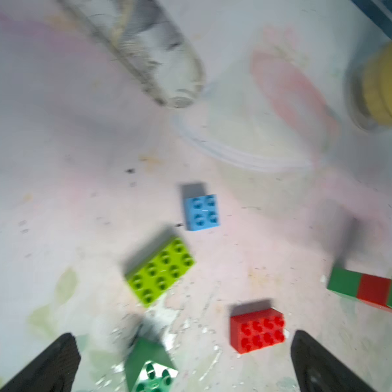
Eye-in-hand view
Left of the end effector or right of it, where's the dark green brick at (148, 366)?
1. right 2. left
2
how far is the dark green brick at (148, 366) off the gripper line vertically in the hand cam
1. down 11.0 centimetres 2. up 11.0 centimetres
1
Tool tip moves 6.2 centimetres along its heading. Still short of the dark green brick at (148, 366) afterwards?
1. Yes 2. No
2
